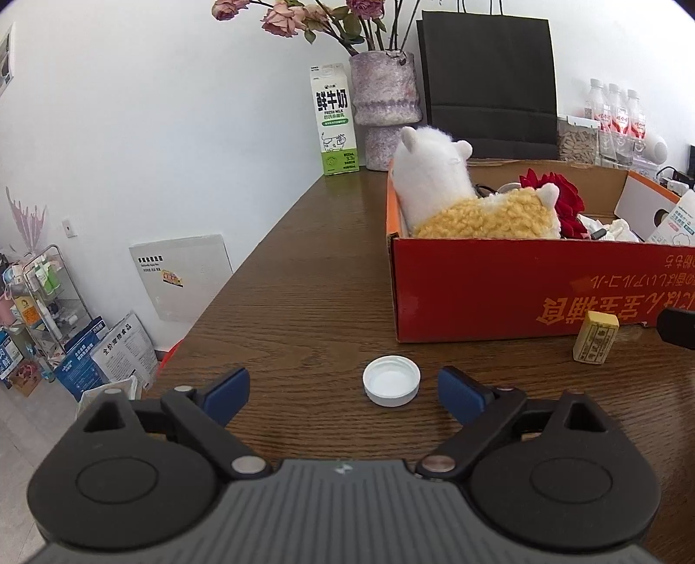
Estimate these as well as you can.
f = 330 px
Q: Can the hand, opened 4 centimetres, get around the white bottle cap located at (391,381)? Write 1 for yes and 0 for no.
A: 1
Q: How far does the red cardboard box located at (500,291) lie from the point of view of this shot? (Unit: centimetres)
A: approx. 16.0 centimetres
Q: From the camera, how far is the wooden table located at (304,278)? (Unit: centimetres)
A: approx. 28.5 centimetres
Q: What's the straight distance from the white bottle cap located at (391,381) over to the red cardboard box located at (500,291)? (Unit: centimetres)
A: approx. 7.5 centimetres
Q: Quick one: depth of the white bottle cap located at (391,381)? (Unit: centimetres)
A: approx. 16.2 centimetres
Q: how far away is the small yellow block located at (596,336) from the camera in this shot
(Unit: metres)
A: approx. 0.143 metres
